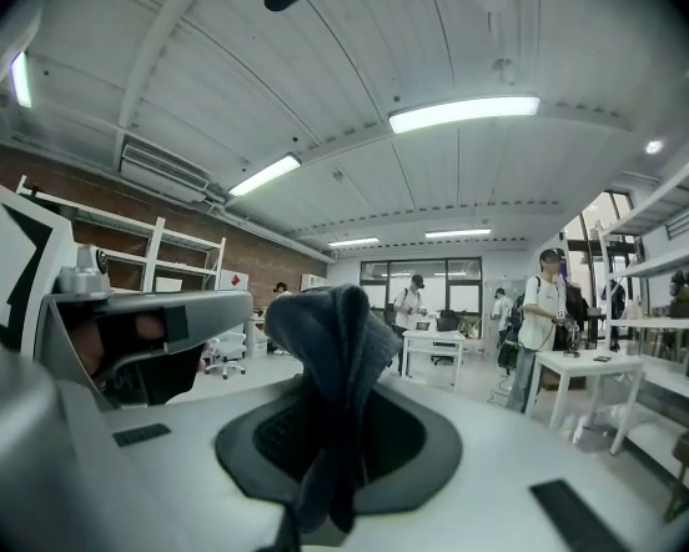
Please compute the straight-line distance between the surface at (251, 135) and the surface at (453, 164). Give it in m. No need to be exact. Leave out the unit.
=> 2.5
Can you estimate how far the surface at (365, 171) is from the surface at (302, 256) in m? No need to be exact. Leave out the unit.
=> 3.3
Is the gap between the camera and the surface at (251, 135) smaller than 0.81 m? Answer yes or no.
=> no
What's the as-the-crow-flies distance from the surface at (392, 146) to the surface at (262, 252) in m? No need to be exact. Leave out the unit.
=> 3.4
